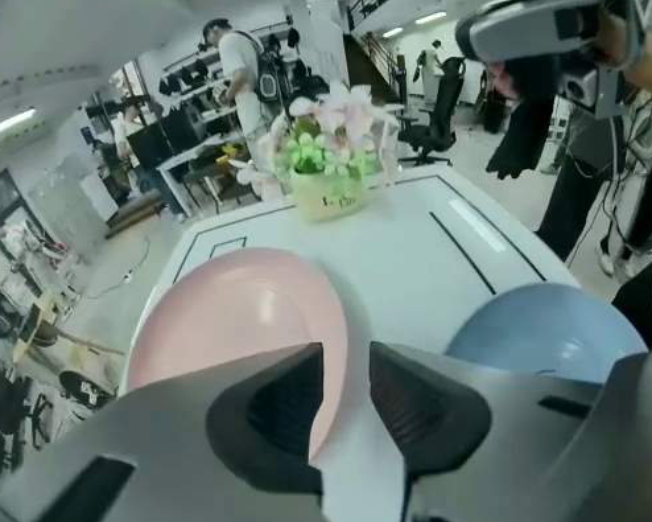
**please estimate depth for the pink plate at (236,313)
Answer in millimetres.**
229 millimetres

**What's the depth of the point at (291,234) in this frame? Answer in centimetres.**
30.9 centimetres

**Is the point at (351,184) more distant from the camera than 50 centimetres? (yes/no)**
No

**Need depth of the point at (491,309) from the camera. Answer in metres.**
0.135 metres

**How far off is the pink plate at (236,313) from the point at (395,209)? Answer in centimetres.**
27.1 centimetres

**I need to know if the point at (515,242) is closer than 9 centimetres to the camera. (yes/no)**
No

